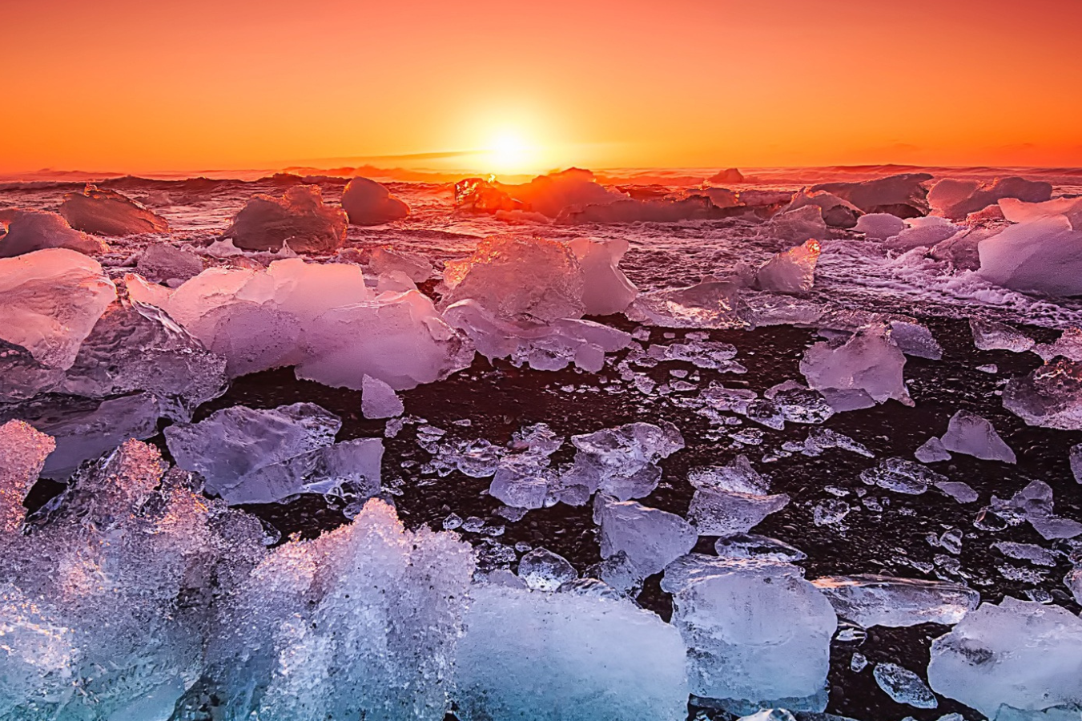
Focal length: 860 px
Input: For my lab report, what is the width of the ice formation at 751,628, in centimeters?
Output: Looks like 27.7 centimeters.
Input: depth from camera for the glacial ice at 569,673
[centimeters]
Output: The glacial ice at 569,673 sits about 142.4 centimeters away.
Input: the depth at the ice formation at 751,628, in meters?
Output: 1.495 meters, roughly.
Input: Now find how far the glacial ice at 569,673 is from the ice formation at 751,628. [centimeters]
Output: Somewhere around 33.2 centimeters.
